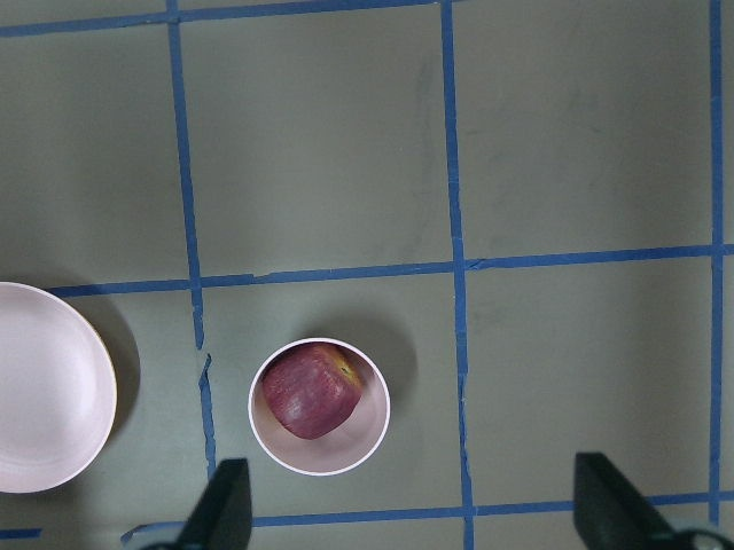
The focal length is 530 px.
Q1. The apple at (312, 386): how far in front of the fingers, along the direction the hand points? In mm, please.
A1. 293 mm

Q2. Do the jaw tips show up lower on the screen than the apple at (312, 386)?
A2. yes

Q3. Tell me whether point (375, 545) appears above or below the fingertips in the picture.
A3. below

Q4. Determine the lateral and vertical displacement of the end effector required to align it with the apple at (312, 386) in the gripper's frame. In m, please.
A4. left: 0.06 m, down: 0.07 m

